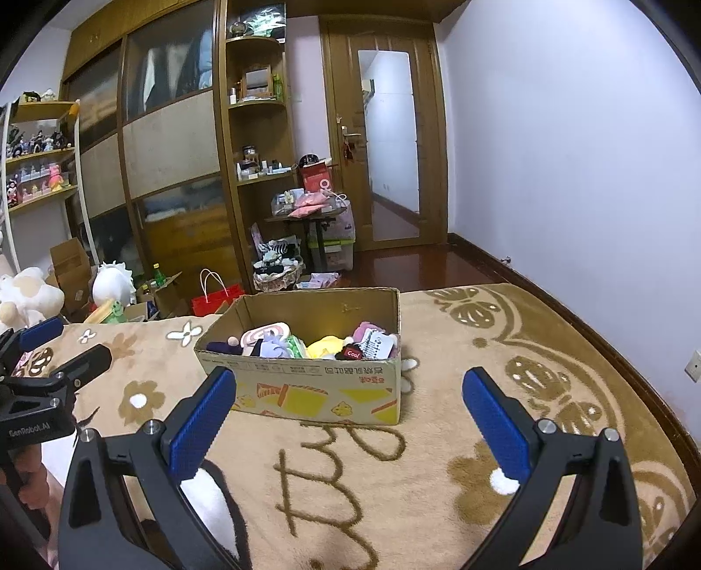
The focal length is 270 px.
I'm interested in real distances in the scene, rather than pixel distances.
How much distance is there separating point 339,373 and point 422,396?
0.135m

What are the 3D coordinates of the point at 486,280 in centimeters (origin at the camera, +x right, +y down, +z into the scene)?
(89.8, -7.1, 162.6)

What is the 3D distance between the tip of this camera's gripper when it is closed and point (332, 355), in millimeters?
233

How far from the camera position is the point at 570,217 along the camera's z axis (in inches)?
35.77

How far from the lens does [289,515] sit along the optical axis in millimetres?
199

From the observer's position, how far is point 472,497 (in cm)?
19.0

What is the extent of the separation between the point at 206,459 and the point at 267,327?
222mm

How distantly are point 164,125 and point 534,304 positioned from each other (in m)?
1.801

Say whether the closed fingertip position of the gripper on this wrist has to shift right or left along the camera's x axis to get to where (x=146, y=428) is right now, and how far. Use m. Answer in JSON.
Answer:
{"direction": "left", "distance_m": 0.063}

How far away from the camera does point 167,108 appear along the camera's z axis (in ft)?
3.214

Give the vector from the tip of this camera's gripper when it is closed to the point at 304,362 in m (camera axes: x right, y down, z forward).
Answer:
(-0.046, 0.033, 0.127)

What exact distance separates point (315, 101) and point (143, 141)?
120.9 cm

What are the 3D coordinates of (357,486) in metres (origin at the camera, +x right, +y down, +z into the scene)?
(0.008, 0.202, 0.228)

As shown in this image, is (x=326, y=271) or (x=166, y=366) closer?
(x=166, y=366)

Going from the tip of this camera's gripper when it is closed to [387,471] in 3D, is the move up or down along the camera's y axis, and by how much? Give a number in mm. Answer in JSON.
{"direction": "down", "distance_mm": 155}

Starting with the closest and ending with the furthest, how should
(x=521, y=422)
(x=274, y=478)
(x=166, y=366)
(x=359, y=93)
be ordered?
(x=521, y=422), (x=274, y=478), (x=166, y=366), (x=359, y=93)

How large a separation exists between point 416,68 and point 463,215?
127.0cm

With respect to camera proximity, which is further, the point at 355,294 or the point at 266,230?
the point at 266,230

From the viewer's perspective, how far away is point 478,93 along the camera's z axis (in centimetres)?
129.5

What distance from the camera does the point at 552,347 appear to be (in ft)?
1.204

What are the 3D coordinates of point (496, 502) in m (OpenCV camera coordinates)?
(0.146, 0.210, 0.177)

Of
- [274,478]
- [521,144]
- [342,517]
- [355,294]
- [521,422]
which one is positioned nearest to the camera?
[521,422]

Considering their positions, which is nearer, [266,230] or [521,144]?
[521,144]

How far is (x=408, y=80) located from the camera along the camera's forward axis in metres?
1.599

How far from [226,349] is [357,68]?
6.938 feet

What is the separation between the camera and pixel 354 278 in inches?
69.65

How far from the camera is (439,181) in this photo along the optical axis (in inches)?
77.74
